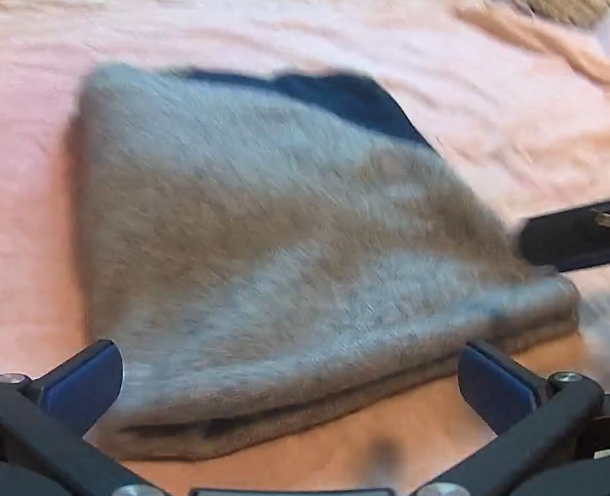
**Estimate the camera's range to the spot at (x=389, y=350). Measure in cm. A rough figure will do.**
18

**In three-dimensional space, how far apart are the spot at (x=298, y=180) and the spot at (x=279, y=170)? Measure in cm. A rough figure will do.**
1

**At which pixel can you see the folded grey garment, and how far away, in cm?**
(x=292, y=245), 22 centimeters

